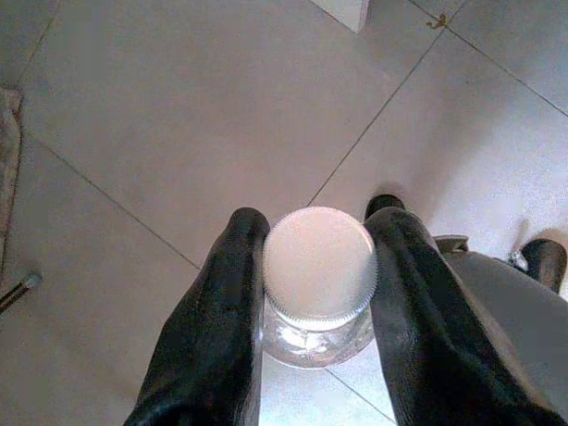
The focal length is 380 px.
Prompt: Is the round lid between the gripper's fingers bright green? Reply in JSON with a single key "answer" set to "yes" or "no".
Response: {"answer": "no"}

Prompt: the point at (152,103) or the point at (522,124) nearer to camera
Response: point at (522,124)

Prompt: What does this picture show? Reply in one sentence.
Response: Two black gripper fingers are on either side of a clear container with a round white lid, seen from above over a grey tiled floor.

